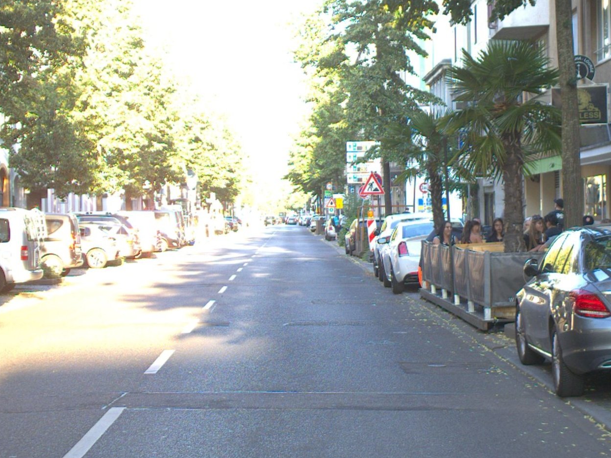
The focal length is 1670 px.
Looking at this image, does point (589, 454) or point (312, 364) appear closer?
point (589, 454)

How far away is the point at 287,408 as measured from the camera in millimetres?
14096

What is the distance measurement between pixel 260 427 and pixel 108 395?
8.82 feet

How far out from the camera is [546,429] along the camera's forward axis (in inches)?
498

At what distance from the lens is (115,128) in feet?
222

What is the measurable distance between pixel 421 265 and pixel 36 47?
40.9 ft

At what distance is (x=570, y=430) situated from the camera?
1274cm

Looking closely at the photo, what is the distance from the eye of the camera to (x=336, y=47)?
55.7m

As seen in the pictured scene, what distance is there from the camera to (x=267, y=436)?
12.1m

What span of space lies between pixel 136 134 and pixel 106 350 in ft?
151

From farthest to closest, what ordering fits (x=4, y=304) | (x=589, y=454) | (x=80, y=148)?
(x=80, y=148), (x=4, y=304), (x=589, y=454)

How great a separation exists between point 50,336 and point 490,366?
747 centimetres

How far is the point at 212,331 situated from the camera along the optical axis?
76.1ft

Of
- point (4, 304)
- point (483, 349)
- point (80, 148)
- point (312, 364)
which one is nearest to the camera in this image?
point (312, 364)

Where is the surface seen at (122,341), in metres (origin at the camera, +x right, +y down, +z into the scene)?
(-2.37, 1.45, 21.64)

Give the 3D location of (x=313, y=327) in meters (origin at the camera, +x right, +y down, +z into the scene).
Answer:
(0.12, 1.41, 24.11)

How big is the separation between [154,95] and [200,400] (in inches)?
2109

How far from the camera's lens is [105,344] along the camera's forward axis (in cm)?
2083

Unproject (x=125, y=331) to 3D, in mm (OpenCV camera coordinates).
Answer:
(-2548, 1438, 23709)

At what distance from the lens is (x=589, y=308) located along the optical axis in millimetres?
13649

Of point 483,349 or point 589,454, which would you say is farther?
point 483,349

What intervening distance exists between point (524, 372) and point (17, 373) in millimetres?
5233
